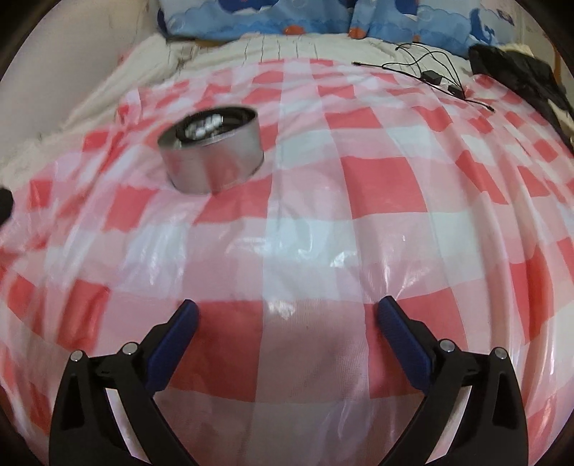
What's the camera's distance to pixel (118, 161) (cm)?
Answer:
approximately 18.9 cm
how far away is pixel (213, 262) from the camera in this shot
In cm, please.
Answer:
approximately 13.1 cm
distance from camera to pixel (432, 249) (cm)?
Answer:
approximately 11.7 cm
